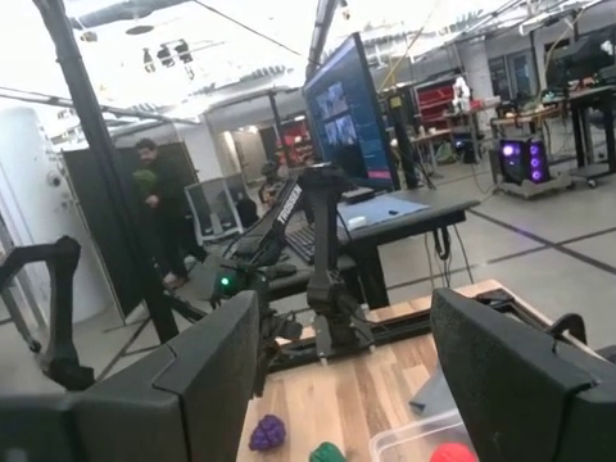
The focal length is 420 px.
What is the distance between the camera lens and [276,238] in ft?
2.513

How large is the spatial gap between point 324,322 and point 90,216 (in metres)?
3.113

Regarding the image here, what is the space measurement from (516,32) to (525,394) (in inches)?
238.37

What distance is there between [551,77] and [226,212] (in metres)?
3.825

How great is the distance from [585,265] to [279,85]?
3477 millimetres

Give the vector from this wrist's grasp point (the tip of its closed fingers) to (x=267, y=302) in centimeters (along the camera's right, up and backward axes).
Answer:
(-8.3, -10.8, -63.6)

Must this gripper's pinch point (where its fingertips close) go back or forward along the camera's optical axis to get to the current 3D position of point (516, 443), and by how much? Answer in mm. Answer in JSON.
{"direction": "back", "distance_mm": 39}

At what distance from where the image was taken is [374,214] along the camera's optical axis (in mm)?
1459

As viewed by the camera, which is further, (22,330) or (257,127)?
(257,127)

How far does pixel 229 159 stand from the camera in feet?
16.257

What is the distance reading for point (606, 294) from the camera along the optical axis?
2486 mm

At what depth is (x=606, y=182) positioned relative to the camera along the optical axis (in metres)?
4.471

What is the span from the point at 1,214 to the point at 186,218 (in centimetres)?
164.0

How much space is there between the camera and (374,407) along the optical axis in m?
0.715

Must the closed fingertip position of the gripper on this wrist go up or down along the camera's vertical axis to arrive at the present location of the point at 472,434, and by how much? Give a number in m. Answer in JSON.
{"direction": "down", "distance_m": 0.022}

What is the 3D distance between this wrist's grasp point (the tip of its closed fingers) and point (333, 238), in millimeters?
780

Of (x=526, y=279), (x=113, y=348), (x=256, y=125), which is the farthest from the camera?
(x=256, y=125)

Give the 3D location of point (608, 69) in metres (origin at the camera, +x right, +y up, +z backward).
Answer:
(3.143, 1.684, -4.344)

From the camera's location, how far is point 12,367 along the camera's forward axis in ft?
11.694

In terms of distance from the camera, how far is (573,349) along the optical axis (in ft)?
0.233

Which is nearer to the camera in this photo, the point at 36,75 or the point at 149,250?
the point at 149,250

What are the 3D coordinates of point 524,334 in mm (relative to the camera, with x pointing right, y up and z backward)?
(40, -19, -77)

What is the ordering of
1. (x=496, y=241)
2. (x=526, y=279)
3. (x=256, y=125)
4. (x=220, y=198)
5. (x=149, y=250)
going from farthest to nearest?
(x=256, y=125), (x=220, y=198), (x=496, y=241), (x=526, y=279), (x=149, y=250)

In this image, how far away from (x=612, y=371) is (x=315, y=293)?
82.7 cm

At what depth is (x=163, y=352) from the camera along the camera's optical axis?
0.071 metres

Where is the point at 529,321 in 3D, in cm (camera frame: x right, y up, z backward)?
(44.0, -18.0, -82.5)

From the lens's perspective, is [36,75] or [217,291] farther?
[36,75]
